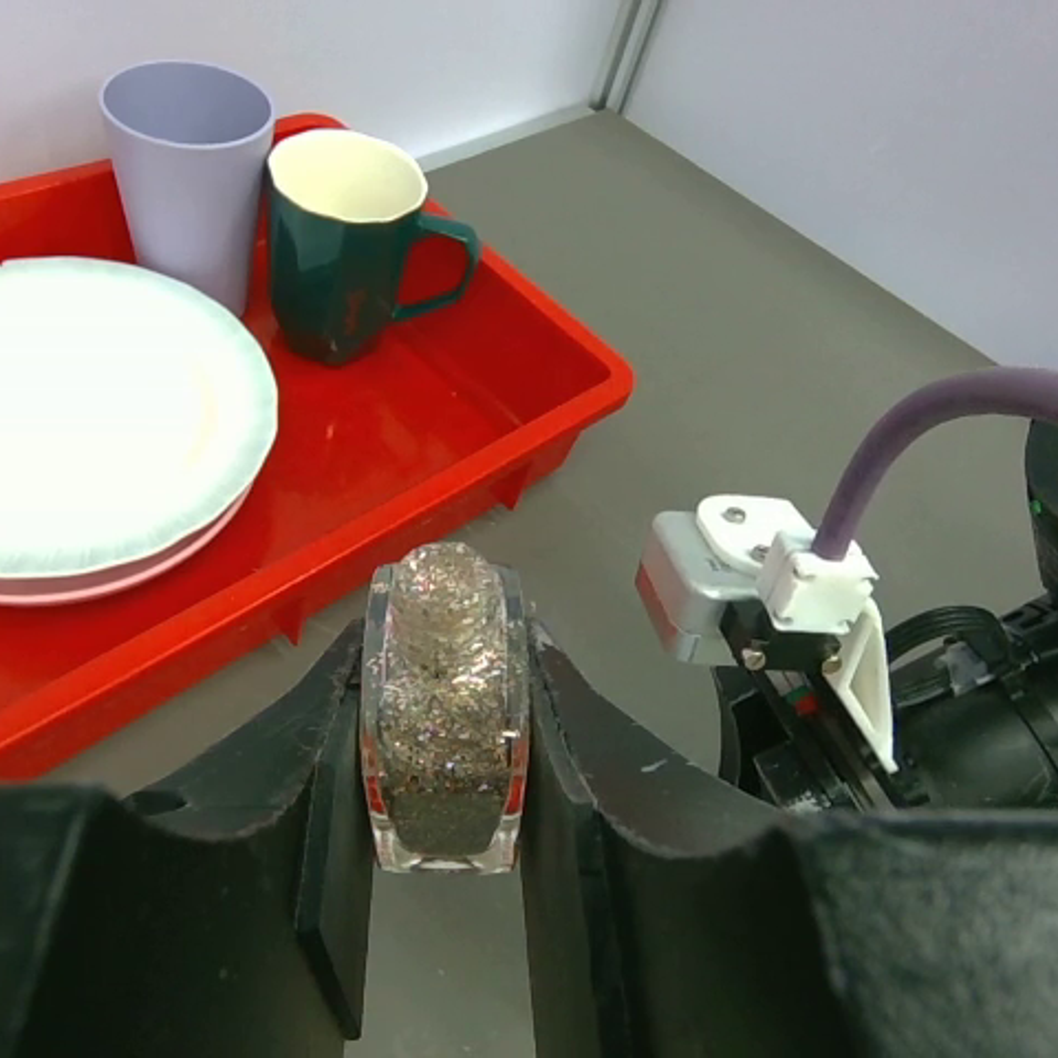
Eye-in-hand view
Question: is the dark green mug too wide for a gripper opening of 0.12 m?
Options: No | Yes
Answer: No

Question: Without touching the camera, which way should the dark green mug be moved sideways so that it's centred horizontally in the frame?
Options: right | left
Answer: right

